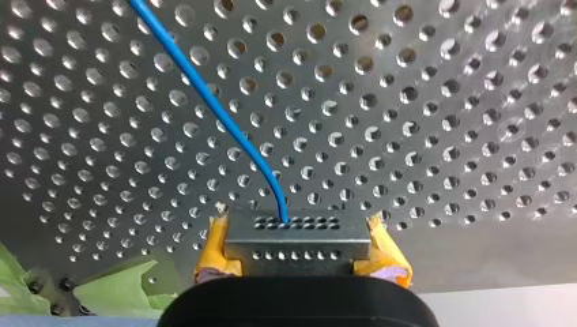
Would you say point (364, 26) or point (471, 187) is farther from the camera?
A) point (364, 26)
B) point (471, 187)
B
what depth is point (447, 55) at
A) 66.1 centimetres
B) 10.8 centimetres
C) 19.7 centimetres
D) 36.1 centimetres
C
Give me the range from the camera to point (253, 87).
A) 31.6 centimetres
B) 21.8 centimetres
B
